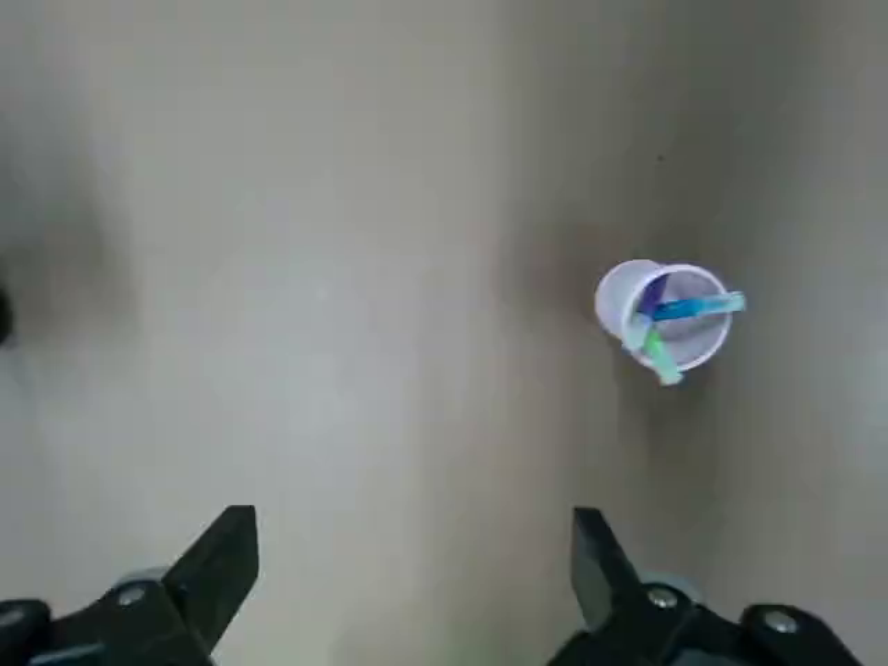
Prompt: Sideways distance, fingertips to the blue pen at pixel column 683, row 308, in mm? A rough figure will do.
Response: Looks like 204 mm right.

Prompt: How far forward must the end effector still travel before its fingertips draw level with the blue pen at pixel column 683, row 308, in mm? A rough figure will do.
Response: 311 mm from the fingertips.

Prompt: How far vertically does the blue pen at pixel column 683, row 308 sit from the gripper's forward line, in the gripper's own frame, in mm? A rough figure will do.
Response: 39 mm up relative to the gripper axis.

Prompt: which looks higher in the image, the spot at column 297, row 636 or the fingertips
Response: In the image, the fingertips appear higher than the spot at column 297, row 636.

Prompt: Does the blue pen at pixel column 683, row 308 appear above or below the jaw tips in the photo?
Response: In the photo, the blue pen at pixel column 683, row 308 is above the jaw tips.

